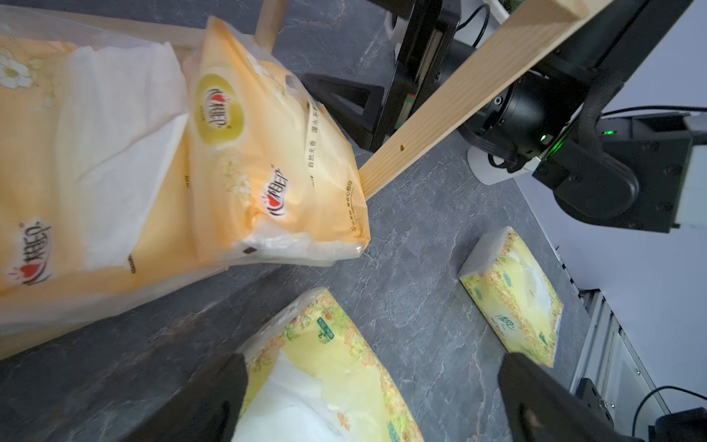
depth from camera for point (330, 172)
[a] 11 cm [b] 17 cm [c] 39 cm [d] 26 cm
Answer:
[b] 17 cm
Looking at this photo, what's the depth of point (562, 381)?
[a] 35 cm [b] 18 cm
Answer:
[a] 35 cm
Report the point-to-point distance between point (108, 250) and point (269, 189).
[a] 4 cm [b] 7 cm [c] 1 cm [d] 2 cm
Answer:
[b] 7 cm
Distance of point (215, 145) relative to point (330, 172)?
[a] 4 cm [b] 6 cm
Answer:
[b] 6 cm
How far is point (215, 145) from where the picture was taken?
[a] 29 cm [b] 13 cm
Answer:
[b] 13 cm
